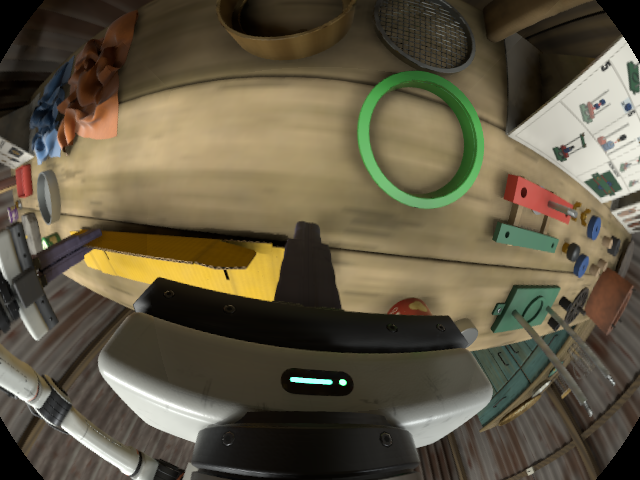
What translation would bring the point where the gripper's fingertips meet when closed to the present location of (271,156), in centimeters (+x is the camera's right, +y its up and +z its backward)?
(-3.9, 8.4, -1.4)

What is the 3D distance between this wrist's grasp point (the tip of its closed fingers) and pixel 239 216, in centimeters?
9.3

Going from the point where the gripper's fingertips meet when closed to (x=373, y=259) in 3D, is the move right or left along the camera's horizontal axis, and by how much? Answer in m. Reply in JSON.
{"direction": "right", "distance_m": 0.078}

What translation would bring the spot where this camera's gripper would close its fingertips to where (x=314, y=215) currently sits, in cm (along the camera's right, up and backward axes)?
(0.7, 2.2, -3.6)

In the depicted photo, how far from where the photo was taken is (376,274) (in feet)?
0.881

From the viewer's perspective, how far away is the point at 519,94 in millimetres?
163

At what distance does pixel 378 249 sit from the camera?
0.842 feet

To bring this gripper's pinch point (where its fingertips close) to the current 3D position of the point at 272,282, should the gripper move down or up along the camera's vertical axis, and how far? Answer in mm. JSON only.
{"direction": "down", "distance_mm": 57}

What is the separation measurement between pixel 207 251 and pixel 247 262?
4.3 centimetres

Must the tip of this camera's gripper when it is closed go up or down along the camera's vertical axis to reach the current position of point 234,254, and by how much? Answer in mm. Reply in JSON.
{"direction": "down", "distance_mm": 20}

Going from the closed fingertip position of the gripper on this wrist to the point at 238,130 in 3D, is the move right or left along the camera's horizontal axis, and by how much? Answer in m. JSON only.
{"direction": "left", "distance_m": 0.077}

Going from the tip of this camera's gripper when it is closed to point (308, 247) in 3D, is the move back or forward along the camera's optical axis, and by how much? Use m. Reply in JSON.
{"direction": "back", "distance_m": 0.055}

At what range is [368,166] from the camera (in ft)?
0.641

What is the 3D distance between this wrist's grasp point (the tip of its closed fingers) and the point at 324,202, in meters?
0.050

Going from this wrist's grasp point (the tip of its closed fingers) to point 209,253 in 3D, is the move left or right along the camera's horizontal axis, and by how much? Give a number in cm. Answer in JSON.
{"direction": "left", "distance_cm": 9.4}

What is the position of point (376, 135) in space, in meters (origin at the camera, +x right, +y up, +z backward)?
(0.060, 0.110, -0.209)

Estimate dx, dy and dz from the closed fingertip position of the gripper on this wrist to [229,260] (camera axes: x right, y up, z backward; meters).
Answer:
(-0.072, -0.025, 0.013)

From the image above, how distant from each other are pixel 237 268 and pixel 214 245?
4.7cm

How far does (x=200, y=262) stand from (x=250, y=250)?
0.058 m

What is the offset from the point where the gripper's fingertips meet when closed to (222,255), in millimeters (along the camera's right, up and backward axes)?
(-81, -21, 9)
